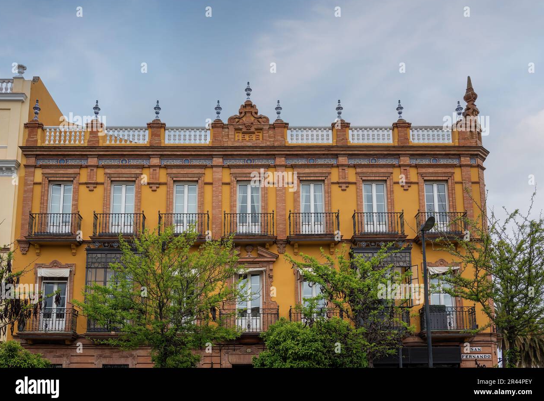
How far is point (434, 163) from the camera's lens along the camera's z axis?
28.2m

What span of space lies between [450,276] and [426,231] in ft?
11.0

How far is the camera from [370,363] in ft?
72.9

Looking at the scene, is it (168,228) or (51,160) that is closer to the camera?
(168,228)

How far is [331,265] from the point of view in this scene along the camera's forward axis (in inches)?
950

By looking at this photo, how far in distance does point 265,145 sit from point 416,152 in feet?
21.2

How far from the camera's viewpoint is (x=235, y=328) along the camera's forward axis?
23.9 meters

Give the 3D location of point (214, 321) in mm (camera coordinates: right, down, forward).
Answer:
(-1963, 4164, 22786)

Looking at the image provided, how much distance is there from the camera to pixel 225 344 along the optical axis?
84.1 ft

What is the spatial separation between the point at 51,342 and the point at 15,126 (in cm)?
934

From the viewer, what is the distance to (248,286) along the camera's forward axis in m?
26.5

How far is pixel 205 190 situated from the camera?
91.1ft

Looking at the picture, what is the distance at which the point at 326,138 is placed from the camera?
93.6 feet

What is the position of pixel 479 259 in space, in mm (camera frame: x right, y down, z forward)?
(6572, 1883, 20967)

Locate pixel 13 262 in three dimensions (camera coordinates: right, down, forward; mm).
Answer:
(-10393, 2492, 26637)

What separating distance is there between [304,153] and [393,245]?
537cm

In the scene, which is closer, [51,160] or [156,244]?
[156,244]

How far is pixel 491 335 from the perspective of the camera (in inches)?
1033

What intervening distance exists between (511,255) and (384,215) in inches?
306

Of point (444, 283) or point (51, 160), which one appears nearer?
point (444, 283)

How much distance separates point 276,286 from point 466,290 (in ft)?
24.4
